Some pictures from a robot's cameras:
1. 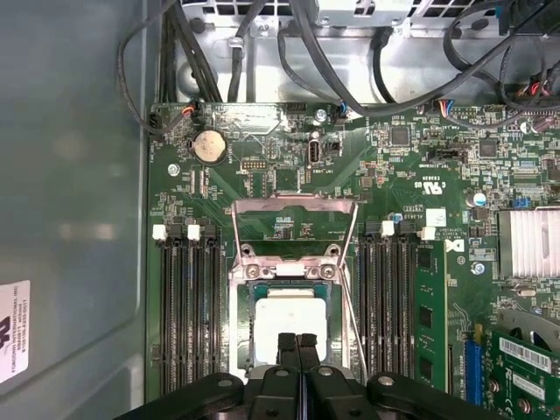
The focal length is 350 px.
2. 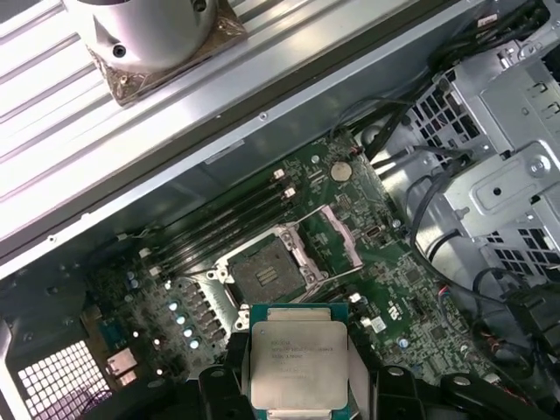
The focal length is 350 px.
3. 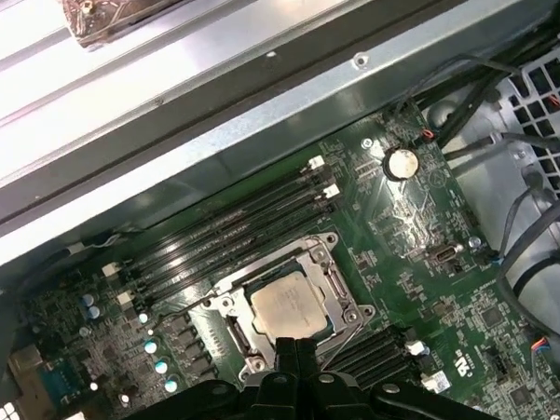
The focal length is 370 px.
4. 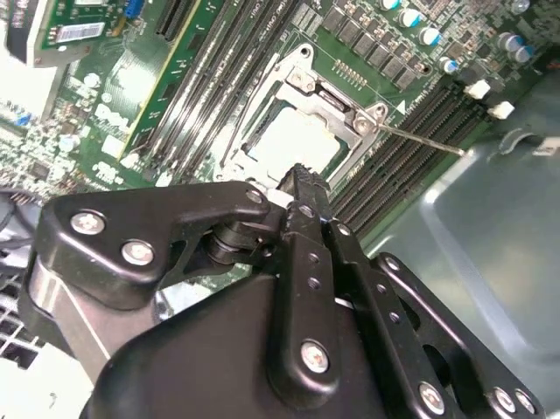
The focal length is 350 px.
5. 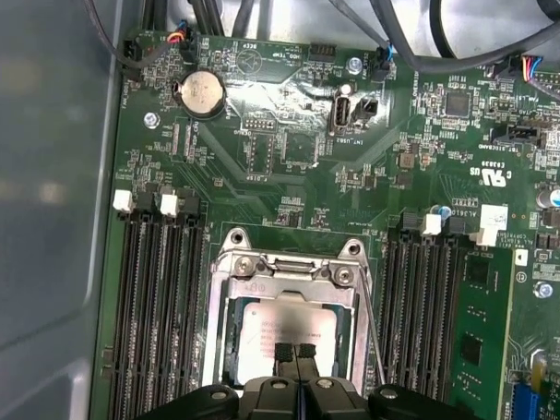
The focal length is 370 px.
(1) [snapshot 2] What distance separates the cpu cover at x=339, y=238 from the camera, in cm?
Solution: 33.8 centimeters
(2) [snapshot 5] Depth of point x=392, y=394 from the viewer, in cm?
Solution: 10.5 centimeters
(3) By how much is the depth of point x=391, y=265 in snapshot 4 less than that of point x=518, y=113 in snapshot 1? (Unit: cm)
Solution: 10.2 centimeters
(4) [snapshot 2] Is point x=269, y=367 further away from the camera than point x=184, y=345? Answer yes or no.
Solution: no
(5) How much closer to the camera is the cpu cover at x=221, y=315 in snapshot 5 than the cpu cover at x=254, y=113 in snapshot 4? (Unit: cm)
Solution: 3.7 centimeters
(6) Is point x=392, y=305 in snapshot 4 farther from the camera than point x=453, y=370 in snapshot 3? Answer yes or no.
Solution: no
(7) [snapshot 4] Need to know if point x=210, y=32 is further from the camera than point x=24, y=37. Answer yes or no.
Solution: yes
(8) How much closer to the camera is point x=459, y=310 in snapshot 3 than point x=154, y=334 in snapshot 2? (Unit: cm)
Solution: 8.0 centimeters
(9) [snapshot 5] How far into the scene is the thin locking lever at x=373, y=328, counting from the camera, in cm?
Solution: 17.2 centimeters
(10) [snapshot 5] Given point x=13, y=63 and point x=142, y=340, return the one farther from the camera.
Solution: point x=142, y=340
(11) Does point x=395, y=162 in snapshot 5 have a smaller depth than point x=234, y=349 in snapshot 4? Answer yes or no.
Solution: no
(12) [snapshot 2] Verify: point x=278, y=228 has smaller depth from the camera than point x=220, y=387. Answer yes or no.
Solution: no
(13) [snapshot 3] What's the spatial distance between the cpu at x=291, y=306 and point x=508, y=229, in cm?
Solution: 16.1 centimeters
